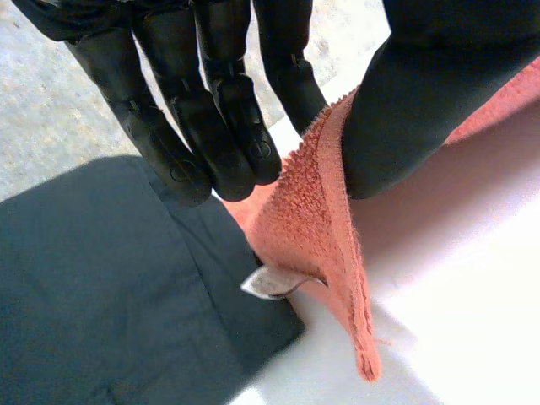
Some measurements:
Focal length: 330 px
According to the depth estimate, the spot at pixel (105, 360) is 0.207 m from the camera.
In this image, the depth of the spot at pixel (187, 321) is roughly 0.227 m.
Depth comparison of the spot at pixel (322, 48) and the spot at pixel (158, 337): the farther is the spot at pixel (322, 48).
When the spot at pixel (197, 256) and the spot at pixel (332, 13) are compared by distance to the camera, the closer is the spot at pixel (197, 256).
